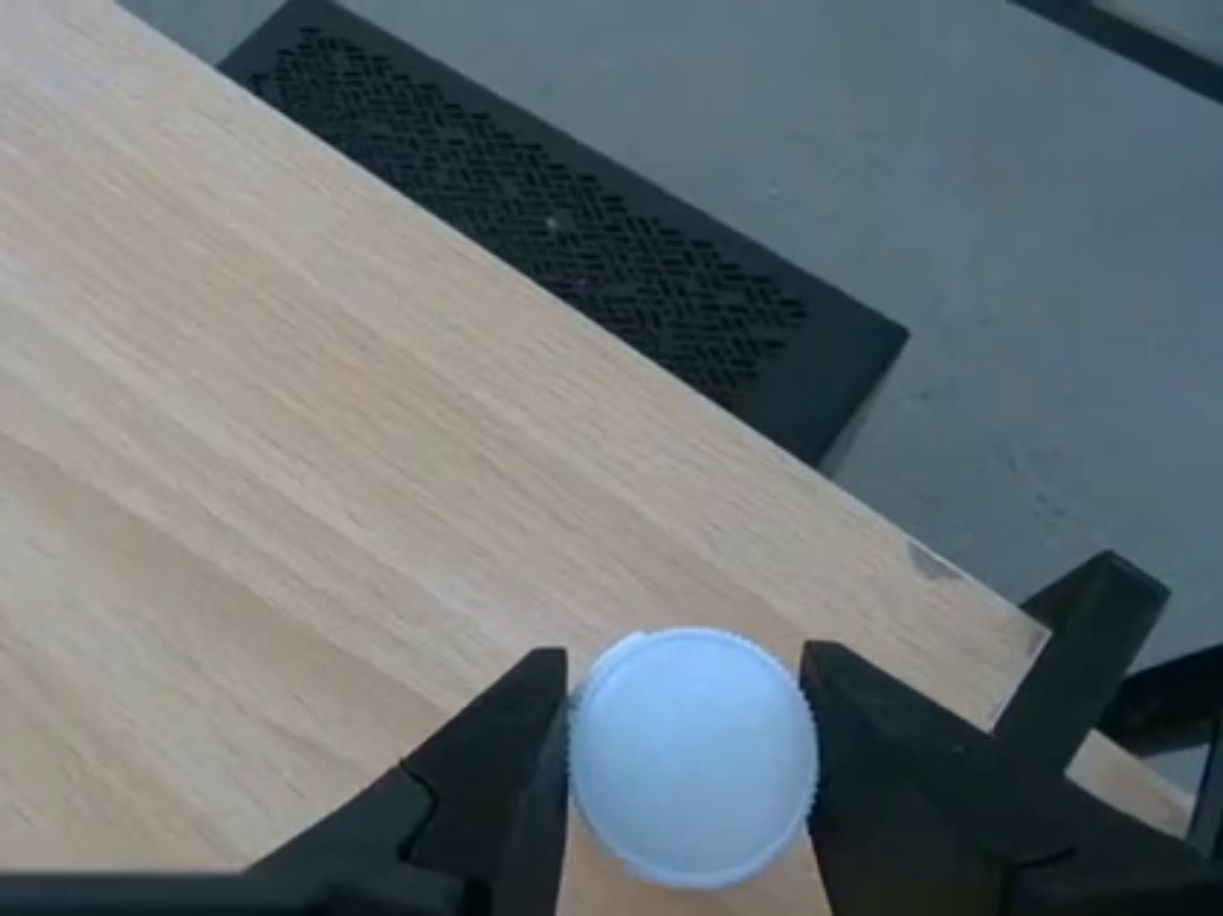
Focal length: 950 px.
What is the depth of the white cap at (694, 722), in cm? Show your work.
Real size: about 2.5 cm
Edges: (694, 630), (694, 885)
Size in the image = 885 - 630 = 255 px
Depth = focal length * real size / size in the image = 950 * 2.5 / 255 = 9.3 cm
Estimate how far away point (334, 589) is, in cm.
17.9
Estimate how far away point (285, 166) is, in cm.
21.4
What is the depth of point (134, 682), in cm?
17.4
